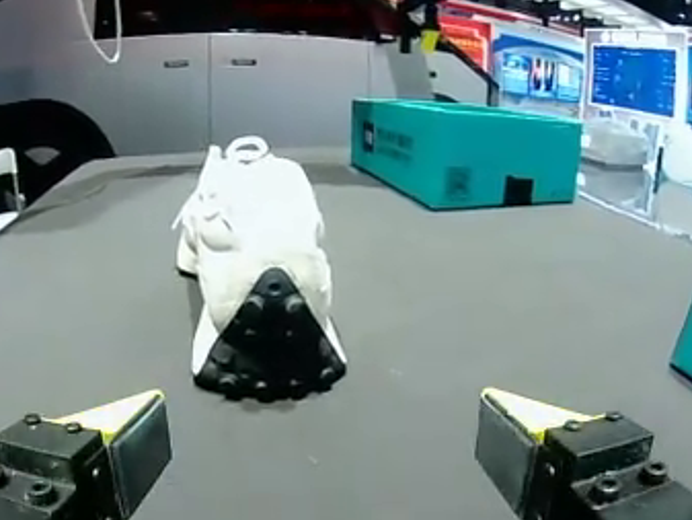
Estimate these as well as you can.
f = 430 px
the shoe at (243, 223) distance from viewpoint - 0.217 metres
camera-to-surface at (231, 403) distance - 0.230 metres
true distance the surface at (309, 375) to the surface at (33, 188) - 2.872 metres
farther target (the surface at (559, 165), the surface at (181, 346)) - the surface at (559, 165)
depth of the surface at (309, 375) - 0.236 metres
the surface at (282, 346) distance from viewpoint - 0.219 metres
